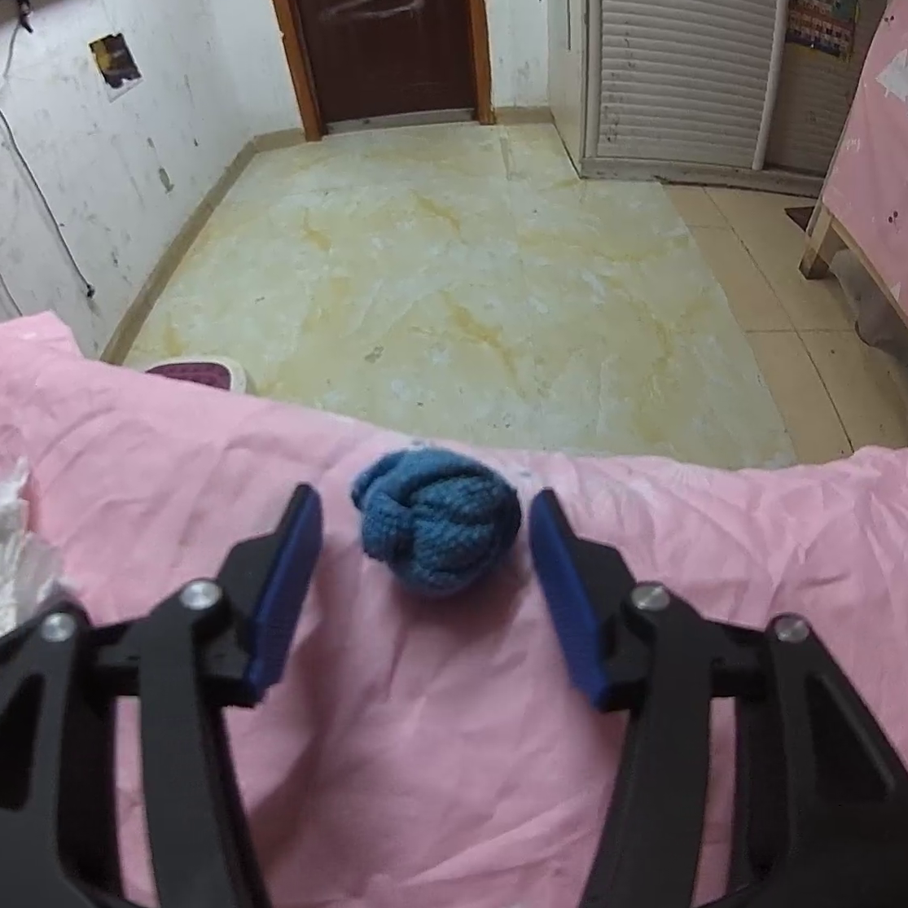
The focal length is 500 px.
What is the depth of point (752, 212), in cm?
148.6
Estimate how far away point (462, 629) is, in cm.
10.7
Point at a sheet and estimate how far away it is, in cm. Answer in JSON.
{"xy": [416, 725], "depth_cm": 9.4}
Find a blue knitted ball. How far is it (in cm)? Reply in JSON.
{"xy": [436, 533], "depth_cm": 10.2}
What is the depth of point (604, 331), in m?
1.19
